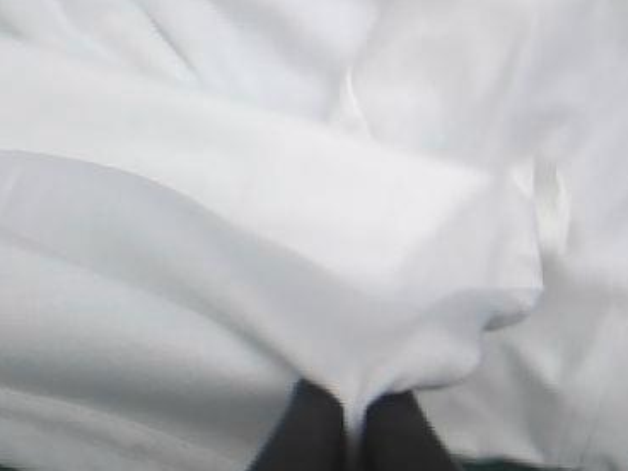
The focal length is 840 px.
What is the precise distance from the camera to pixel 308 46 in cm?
26.9

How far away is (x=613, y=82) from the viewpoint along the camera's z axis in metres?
0.274

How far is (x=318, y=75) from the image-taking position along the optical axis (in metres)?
0.266

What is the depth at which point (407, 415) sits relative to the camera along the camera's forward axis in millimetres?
105
